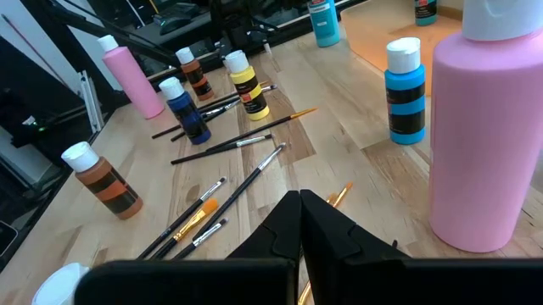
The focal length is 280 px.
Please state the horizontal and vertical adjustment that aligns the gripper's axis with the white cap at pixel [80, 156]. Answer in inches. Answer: Shift 8.4 in to the left and 1.9 in down.
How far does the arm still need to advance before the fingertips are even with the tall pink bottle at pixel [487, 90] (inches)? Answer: Something like 0.9 in.
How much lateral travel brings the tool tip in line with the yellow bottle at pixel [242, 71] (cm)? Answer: It's 5.8 cm to the left.
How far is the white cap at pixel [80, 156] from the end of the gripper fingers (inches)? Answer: Something like 10.8 in.
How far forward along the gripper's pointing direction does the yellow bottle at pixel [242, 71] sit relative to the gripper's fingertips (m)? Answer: That'd be 0.285 m.
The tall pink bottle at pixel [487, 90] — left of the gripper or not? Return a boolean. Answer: False
